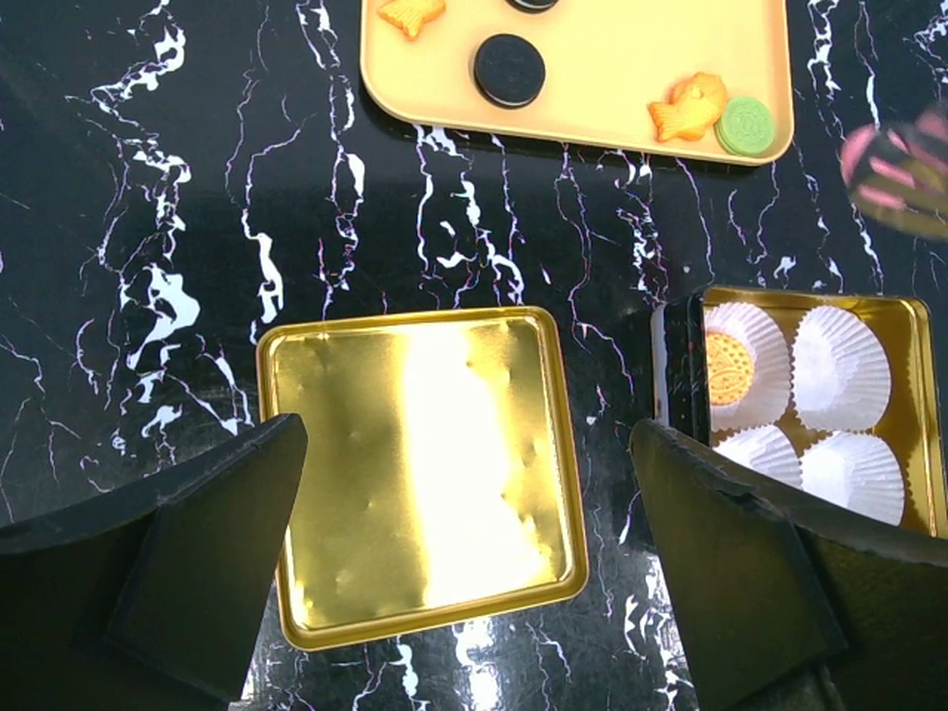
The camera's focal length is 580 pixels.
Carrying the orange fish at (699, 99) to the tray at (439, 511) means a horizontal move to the left in the frame.
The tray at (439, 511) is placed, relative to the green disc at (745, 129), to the left in this shot.
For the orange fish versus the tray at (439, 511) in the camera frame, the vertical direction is up.
